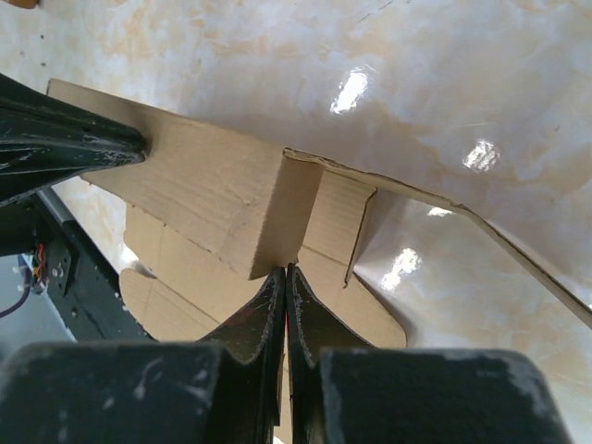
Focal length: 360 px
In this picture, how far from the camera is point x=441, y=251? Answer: 18.1 cm
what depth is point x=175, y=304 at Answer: 31.3 cm
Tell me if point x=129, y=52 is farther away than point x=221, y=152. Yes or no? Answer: yes
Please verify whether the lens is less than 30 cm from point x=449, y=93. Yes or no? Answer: yes
